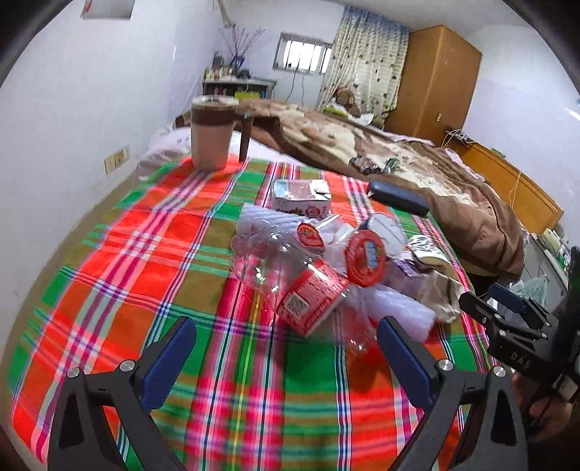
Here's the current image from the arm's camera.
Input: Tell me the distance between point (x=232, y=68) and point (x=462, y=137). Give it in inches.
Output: 98 inches
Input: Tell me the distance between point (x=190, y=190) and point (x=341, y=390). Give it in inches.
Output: 13 inches
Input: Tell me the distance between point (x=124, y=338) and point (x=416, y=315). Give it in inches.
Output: 10 inches
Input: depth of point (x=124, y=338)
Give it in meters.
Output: 0.14 meters
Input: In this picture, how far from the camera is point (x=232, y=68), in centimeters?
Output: 180 centimeters
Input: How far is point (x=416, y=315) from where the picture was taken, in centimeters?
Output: 16 centimeters
